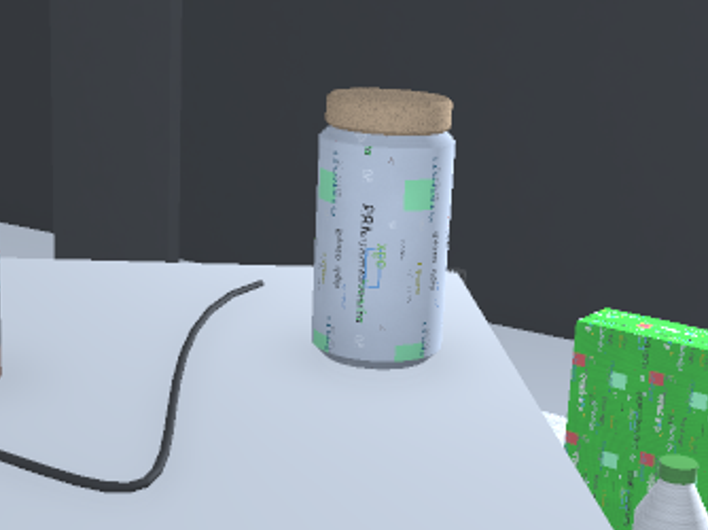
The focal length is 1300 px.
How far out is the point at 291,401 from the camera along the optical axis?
575 mm

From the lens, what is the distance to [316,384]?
1.965 feet

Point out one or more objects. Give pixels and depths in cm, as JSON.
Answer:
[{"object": "jar", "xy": [382, 227], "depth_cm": 60.2}]

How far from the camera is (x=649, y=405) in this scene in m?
1.13

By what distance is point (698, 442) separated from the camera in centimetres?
110.6

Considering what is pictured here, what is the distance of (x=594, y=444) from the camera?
116.7 cm

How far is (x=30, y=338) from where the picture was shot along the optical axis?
2.122ft
